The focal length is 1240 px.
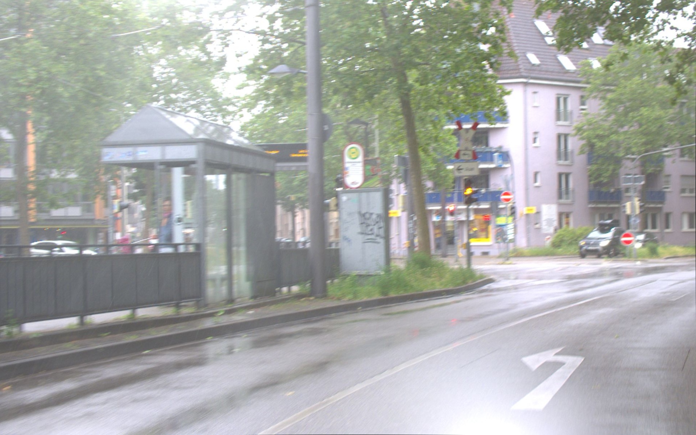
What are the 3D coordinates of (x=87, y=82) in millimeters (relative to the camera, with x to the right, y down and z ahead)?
(-9815, -4935, 47268)

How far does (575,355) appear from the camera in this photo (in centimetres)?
1286

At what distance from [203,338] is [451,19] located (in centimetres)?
1807

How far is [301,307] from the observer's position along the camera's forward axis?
69.8 feet

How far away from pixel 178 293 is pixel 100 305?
2374mm

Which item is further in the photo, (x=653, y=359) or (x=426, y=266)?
(x=426, y=266)

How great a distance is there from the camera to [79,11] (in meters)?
48.2

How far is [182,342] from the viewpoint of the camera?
1588 centimetres

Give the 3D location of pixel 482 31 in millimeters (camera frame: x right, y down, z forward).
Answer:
(3618, -4768, 32775)

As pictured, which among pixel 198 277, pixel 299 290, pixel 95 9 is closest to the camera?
pixel 198 277

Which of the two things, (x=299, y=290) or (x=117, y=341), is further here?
(x=299, y=290)

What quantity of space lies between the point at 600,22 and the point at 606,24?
1.65 meters

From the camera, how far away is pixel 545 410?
29.5ft

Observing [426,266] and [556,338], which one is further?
[426,266]

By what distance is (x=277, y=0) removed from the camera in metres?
31.0

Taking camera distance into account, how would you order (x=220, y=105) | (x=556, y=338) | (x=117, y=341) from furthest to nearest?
1. (x=220, y=105)
2. (x=556, y=338)
3. (x=117, y=341)

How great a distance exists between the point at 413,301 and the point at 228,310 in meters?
7.78

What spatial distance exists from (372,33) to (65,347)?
17950 mm

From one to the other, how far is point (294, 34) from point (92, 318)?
762 inches

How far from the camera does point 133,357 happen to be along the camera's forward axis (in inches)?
563

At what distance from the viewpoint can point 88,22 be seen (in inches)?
1860

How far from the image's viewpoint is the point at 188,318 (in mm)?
17299

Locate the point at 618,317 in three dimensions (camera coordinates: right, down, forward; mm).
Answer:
(4220, 1597, 19233)
